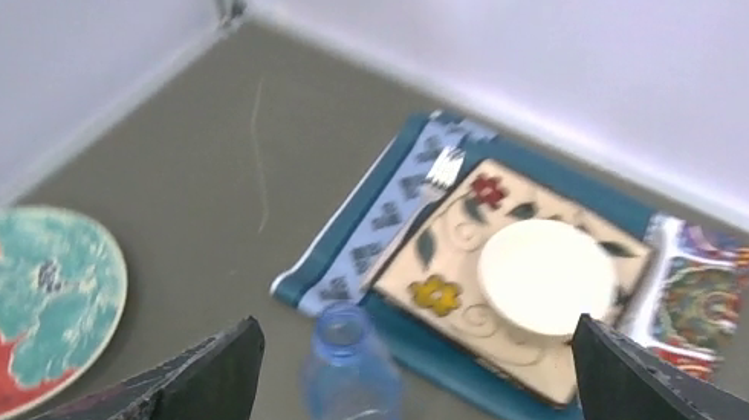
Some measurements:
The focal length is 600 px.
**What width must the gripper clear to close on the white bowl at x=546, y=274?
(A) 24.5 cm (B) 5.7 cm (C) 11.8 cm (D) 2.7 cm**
(C) 11.8 cm

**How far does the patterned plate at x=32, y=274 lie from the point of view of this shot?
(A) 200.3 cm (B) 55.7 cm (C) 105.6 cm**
(B) 55.7 cm

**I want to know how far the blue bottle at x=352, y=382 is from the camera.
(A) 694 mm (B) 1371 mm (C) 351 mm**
(C) 351 mm

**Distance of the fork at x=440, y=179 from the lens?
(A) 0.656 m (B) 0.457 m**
(A) 0.656 m

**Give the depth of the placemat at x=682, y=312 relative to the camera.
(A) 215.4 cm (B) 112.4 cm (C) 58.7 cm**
(C) 58.7 cm

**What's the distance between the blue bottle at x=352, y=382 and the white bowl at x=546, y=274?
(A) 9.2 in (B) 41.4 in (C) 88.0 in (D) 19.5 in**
(A) 9.2 in

